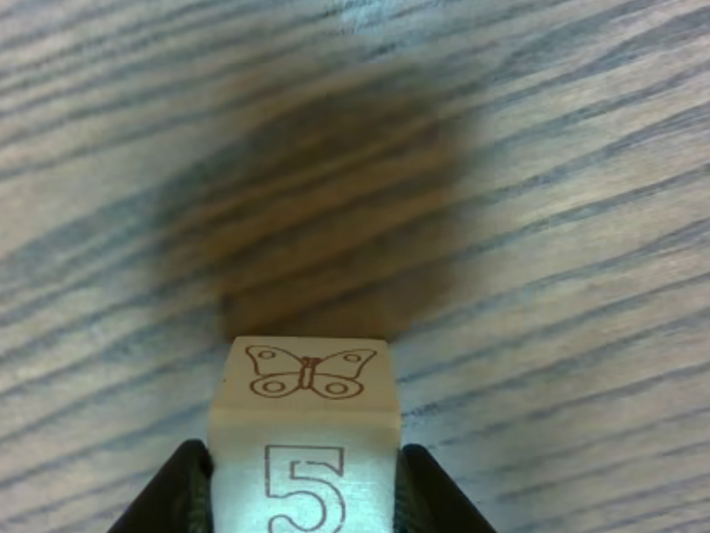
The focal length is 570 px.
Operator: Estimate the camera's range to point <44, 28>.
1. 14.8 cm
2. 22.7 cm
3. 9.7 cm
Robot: 3
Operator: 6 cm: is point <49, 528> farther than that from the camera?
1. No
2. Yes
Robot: 2
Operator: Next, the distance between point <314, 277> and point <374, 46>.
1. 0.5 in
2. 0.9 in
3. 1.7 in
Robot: 3
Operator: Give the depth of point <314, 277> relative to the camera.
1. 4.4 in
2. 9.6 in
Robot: 1
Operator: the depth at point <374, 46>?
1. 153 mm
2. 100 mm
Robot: 2
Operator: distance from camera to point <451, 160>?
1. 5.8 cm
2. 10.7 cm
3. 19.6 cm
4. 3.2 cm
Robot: 2
